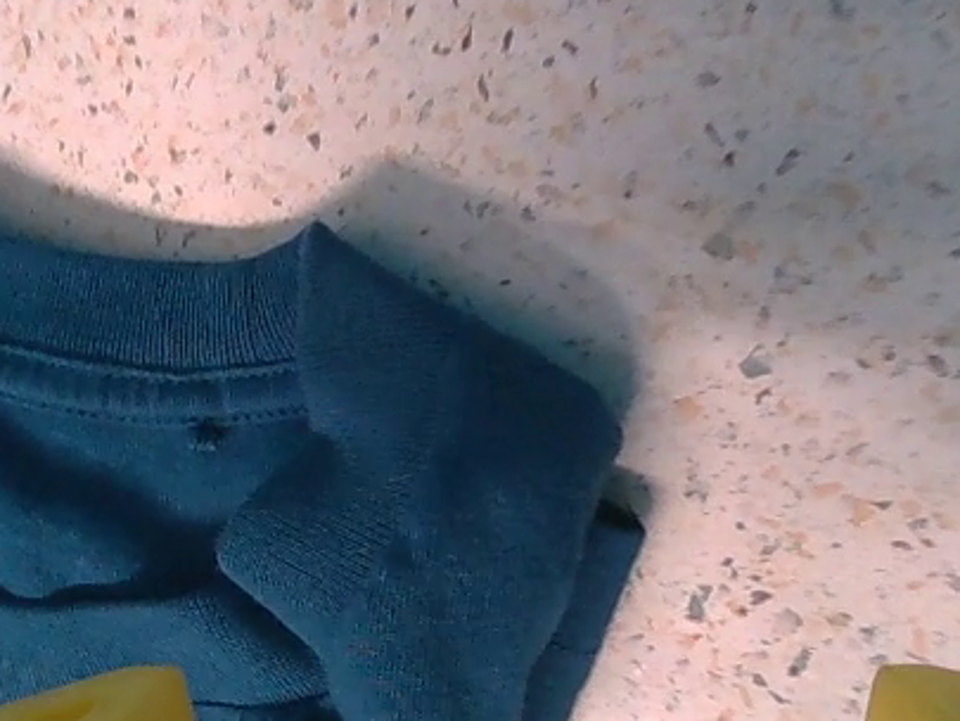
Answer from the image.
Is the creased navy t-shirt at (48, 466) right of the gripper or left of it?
left
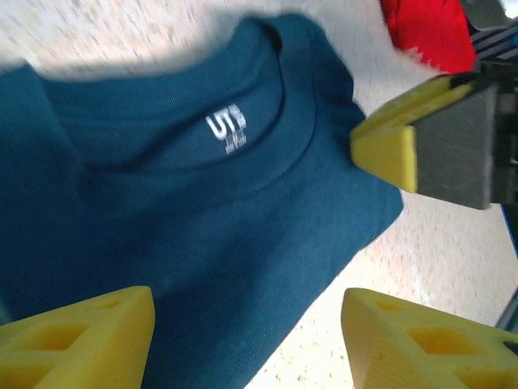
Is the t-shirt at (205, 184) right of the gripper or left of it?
left
